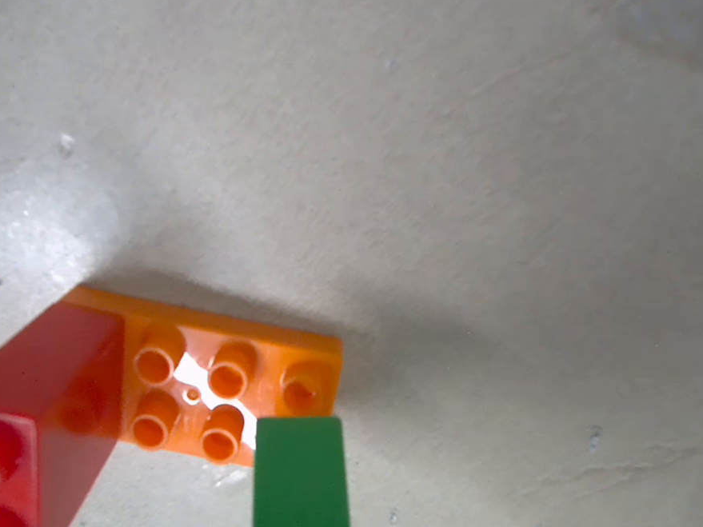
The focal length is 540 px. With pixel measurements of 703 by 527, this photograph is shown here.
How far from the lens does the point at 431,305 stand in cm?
12.6

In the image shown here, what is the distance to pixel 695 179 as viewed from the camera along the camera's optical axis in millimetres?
120

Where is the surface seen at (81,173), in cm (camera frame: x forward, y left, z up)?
(11.5, 5.9, 1.8)

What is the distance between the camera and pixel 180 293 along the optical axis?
0.404 feet

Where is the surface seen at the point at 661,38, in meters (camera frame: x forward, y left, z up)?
(0.112, -0.058, 0.039)

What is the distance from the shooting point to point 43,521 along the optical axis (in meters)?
0.085

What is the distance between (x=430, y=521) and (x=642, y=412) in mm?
58

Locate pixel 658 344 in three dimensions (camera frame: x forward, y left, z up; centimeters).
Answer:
(13.0, -7.0, -1.8)

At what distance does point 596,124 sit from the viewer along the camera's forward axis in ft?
0.382

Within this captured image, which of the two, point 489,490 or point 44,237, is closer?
point 44,237

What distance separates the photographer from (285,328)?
0.125 metres

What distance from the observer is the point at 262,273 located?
0.403 ft

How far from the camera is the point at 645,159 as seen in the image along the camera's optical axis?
119mm

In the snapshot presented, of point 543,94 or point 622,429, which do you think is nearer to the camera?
point 543,94

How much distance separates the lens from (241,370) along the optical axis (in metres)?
0.113

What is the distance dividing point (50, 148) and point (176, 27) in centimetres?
3.6

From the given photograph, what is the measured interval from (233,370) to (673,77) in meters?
0.104

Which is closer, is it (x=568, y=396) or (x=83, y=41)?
(x=83, y=41)

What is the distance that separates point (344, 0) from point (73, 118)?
0.060 metres

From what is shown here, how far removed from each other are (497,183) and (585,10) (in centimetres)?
3.2

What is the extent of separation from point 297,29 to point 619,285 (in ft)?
0.281
